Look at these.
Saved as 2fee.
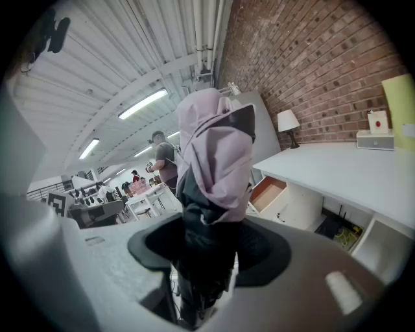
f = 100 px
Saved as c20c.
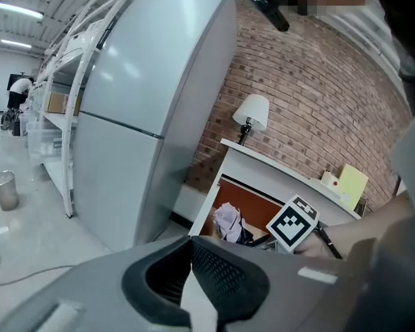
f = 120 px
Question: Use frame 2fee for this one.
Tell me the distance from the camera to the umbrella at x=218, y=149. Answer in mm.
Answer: About 73 millimeters

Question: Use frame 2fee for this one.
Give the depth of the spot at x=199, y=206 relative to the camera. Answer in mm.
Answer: About 74 millimeters

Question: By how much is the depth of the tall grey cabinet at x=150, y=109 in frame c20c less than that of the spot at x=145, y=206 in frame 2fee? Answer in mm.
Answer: 1274 millimeters

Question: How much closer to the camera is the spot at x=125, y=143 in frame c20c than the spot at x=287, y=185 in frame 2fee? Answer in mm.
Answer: 194 millimeters

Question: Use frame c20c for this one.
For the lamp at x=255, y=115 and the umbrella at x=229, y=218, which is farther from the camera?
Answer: The lamp

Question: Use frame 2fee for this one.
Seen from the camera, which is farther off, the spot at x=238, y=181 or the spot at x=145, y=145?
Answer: The spot at x=145, y=145

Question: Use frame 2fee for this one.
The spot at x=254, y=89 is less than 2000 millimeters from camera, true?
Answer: Yes

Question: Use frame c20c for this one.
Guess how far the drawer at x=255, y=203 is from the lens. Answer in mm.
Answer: About 378 millimeters

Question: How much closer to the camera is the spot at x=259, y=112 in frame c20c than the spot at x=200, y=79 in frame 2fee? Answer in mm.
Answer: 1088 millimeters

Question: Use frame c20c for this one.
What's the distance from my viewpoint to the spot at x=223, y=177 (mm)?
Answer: About 376 millimeters

